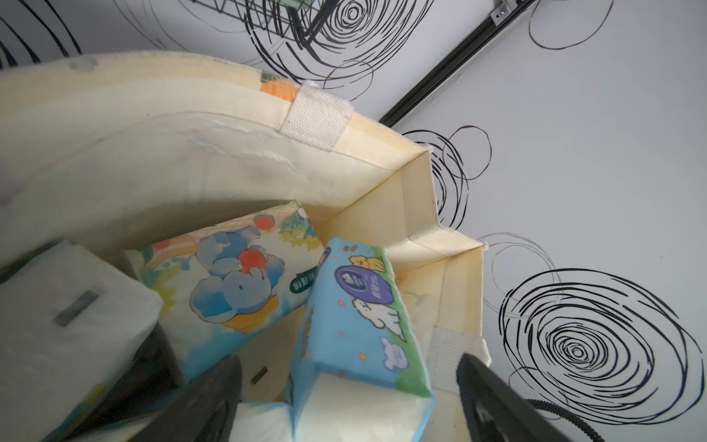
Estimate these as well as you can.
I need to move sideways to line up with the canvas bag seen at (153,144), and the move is 9.0 cm left.
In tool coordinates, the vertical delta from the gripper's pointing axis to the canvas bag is 6.7 cm up.
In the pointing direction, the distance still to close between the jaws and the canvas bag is 5.4 cm.
